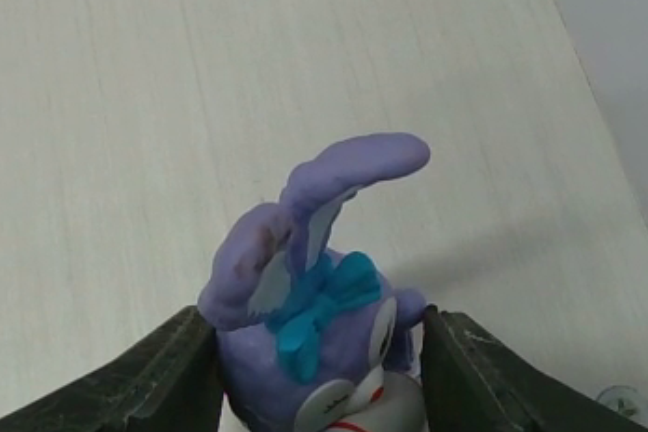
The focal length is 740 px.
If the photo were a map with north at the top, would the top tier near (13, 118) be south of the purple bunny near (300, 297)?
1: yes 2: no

2

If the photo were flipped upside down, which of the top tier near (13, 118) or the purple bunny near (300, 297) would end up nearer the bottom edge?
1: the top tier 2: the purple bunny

1

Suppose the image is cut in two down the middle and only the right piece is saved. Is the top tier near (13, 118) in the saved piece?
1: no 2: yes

1

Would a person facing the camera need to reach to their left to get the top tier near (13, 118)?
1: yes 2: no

2

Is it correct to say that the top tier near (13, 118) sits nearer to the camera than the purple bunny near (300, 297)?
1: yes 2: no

2

